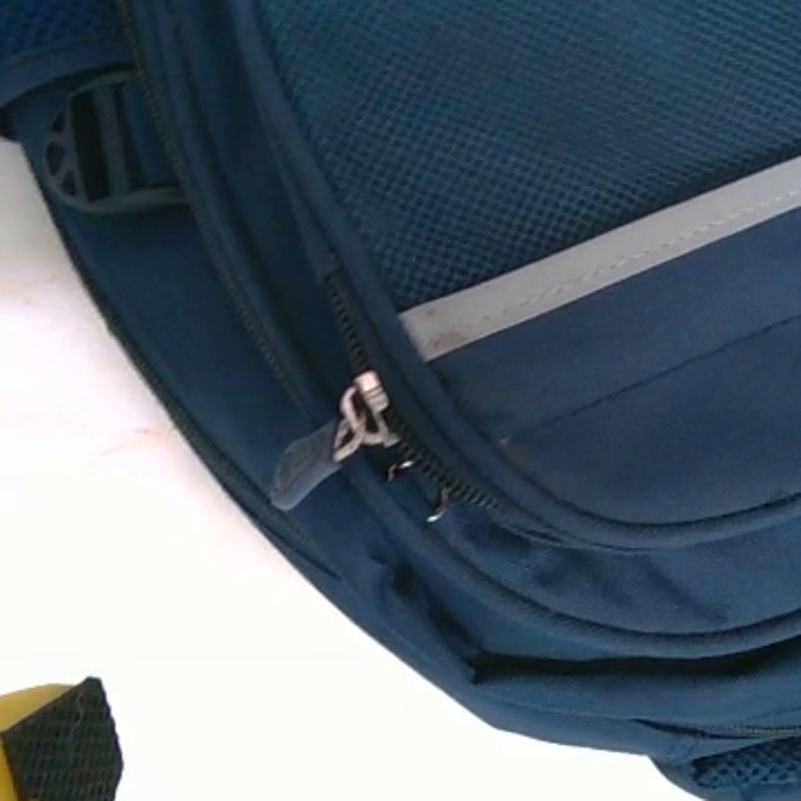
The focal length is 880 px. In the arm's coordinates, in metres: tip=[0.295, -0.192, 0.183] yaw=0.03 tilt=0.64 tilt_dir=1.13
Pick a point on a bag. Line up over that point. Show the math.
Bag: pixel (702, 205)
Going straight down, the gripper lands at: (387, 612)
Error right in the picture ≈ 0.049 m
Error up in the picture ≈ 0.079 m
Picture right, in the arm's axes = (cos(yaw), sin(yaw)) = (cos(0.03), sin(0.03)) = (1.000, 0.030)
Picture up, in the arm's axes = (-sin(yaw), cos(yaw)) = (-0.030, 1.000)
Move = error right × picture right + error up × picture up = 0.049 × (1.000, 0.030) + 0.079 × (-0.030, 1.000) = (0.047, 0.080) m
New position = tip + move = (0.295, -0.192) + (0.047, 0.080) = (0.342, -0.112) m
Length of the move = √(0.047² + 0.080²) = 0.093 m
Lined up before the move (within 0.02 m)? 0.093 ≥ 0.02, so no
